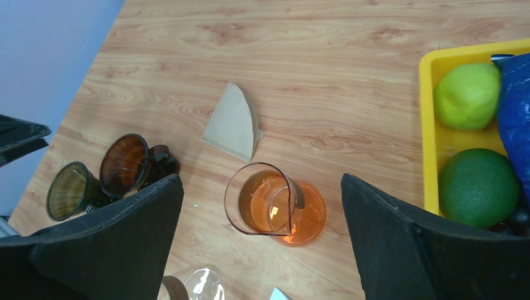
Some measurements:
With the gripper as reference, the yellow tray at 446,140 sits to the right.
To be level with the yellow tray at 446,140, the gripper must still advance 13.1 cm.
